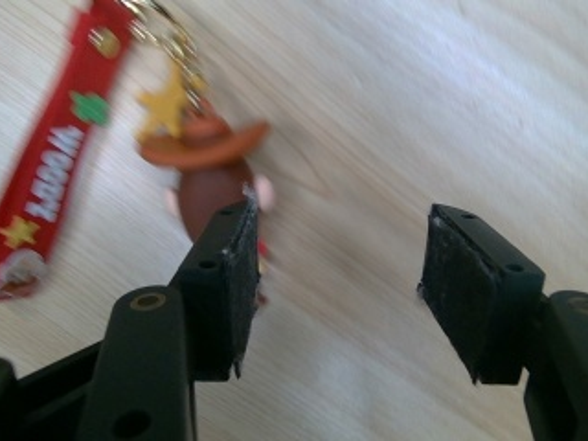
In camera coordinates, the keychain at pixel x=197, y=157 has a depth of 0.118m.
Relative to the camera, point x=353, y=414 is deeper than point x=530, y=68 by 0.023m.
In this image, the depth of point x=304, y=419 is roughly 0.164m.
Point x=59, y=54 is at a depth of 0.142m.
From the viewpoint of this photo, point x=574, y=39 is 0.139m away.
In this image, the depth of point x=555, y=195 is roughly 0.148m.
